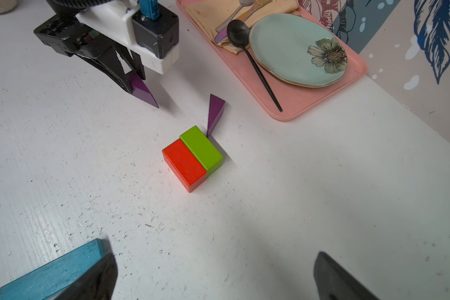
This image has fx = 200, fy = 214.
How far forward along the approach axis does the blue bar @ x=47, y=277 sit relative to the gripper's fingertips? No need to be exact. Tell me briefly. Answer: 6 cm in the pointing direction.
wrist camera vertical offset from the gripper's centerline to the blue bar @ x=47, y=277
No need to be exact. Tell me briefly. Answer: Estimate: 11 cm down.
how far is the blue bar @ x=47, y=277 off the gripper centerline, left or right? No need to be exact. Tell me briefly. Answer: Estimate: 17 cm to the left.
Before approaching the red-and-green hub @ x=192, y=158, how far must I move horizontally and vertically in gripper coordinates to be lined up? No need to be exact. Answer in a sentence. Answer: It's 3 cm to the left and 4 cm down in the gripper's frame.
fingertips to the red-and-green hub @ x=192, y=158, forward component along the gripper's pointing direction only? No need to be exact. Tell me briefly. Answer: 16 cm in the pointing direction.
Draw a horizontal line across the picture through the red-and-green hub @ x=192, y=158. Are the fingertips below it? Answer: Yes.
